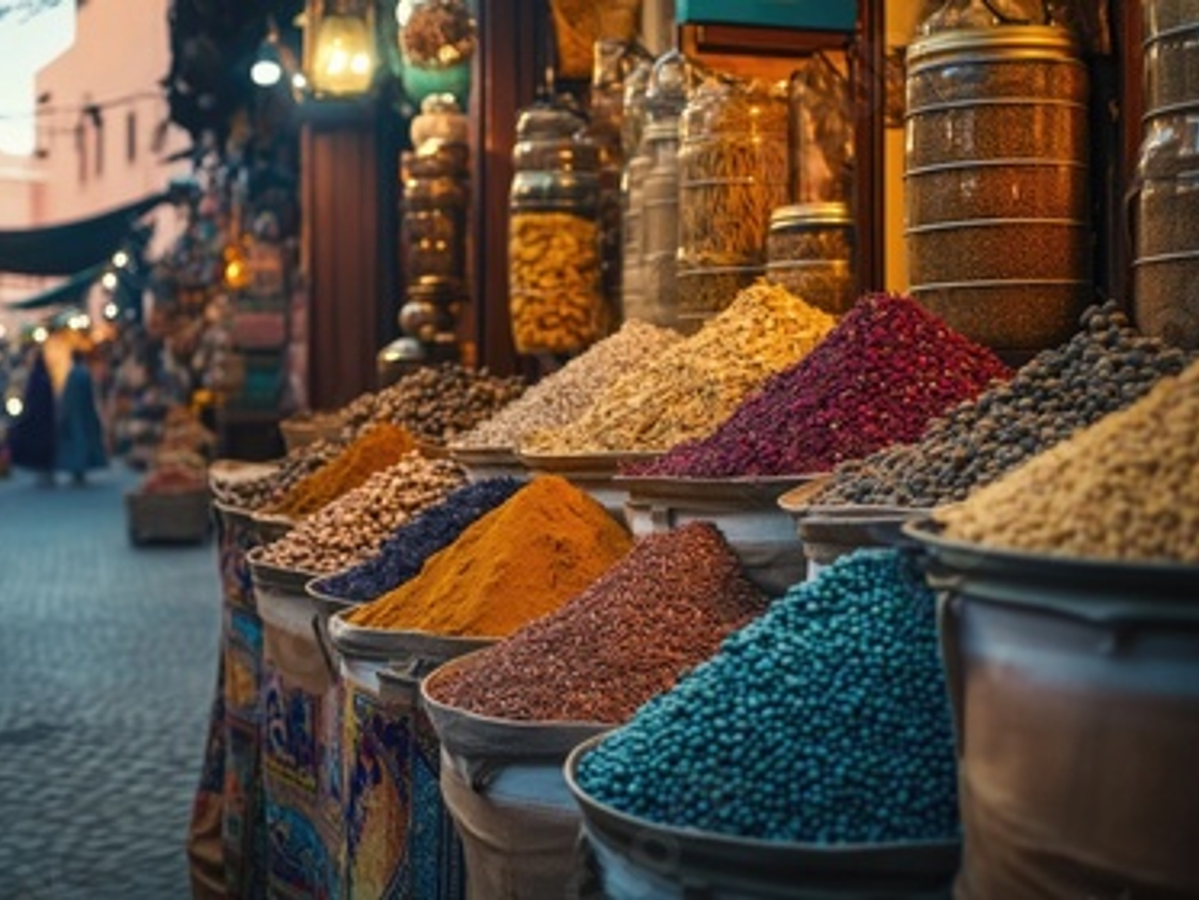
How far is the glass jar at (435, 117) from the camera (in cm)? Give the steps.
Opposite edges: (409, 128), (468, 128)
Real span: about 17.5 cm
Apparent span = 468 - 409 = 59 px
Focal length: about 1760 px
Distance = focal length * real span / apparent span = 1760 * 17.5 / 59 = 522.0 cm
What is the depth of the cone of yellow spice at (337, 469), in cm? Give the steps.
Opposite edges: (269, 514), (407, 428)
Real span: about 33.3 cm
Apparent span = sqrt((407 - 269)^2 + (514 - 428)^2) = 163 px
Distance = focal length * real span / apparent span = 1760 * 33.3 / 163 = 359.6 cm
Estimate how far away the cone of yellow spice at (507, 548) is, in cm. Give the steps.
Opposite edges: (365, 628), (567, 481)
Real span: about 33.2 cm
Apparent span = sqrt((567 - 365)^2 + (628 - 481)^2) = 250 px
Distance = focal length * real span / apparent span = 1760 * 33.2 / 250 = 233.7 cm
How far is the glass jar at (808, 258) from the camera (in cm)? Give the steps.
Opposite edges: (831, 201), (831, 314)
Real span: about 18.2 cm
Apparent span = 314 - 201 = 113 px
Distance = focal length * real span / apparent span = 1760 * 18.2 / 113 = 283.5 cm
